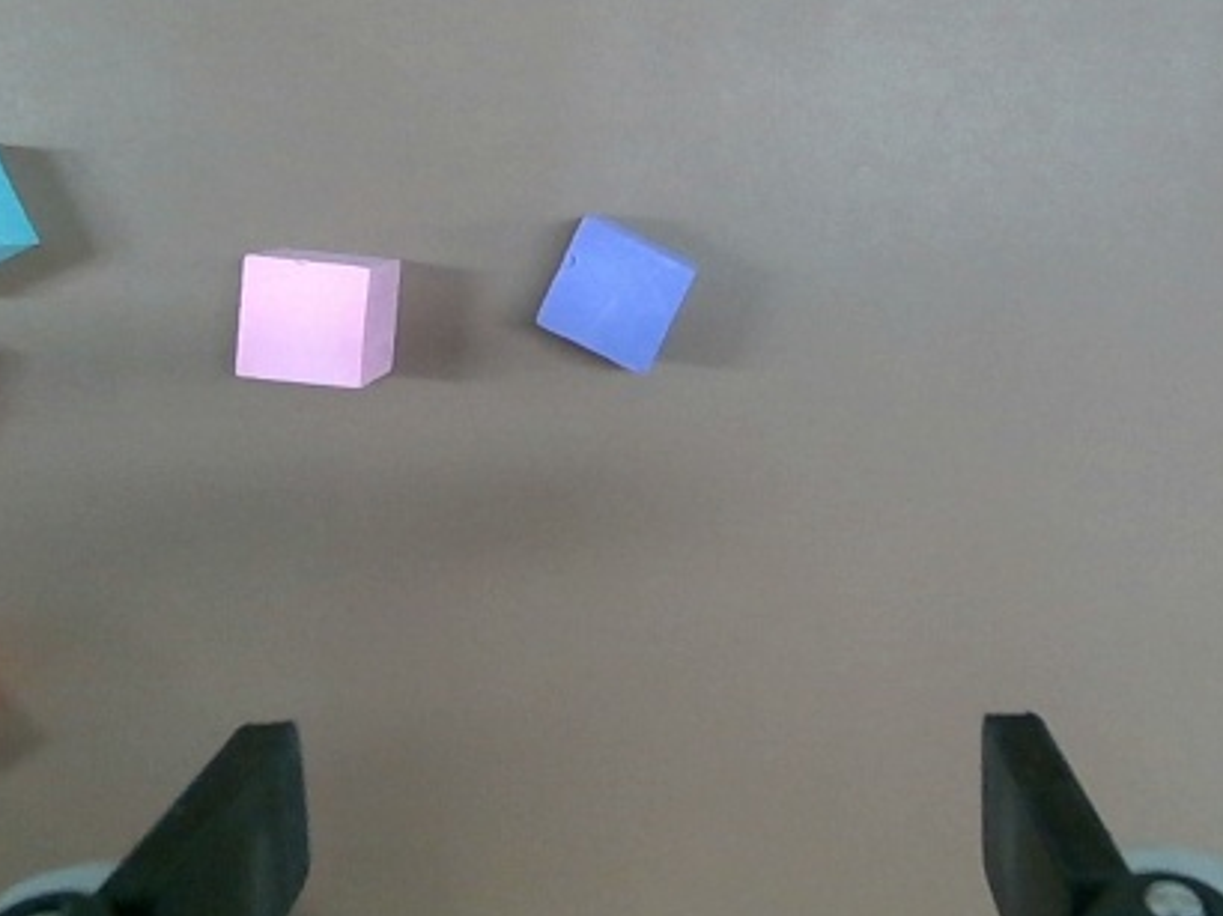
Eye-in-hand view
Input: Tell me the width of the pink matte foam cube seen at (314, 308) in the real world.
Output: Edge to edge, the pink matte foam cube seen at (314, 308) spans 7.4 cm.
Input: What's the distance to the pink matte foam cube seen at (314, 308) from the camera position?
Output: From where the picture was taken, the pink matte foam cube seen at (314, 308) is about 55.7 cm away.
